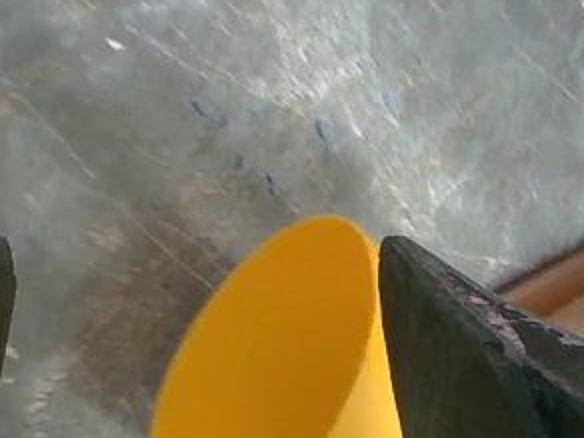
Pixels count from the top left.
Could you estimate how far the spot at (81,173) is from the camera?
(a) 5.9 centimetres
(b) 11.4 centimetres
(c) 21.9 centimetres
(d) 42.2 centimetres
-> (c) 21.9 centimetres
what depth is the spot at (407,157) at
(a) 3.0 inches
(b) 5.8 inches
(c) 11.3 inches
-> (c) 11.3 inches
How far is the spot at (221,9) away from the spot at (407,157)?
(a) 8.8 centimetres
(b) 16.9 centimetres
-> (a) 8.8 centimetres
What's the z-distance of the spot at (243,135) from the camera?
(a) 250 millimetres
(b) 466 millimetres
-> (a) 250 millimetres
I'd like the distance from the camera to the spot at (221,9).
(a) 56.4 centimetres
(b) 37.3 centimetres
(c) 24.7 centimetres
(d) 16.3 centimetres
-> (c) 24.7 centimetres
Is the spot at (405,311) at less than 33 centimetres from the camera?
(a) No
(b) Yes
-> (b) Yes
